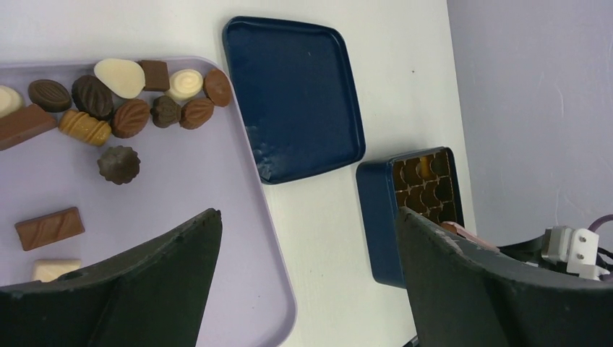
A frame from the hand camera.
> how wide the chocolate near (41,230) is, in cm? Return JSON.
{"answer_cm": 2.0}
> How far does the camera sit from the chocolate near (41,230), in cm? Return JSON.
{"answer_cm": 21.3}
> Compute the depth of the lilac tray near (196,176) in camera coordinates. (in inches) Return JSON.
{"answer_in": 11.7}
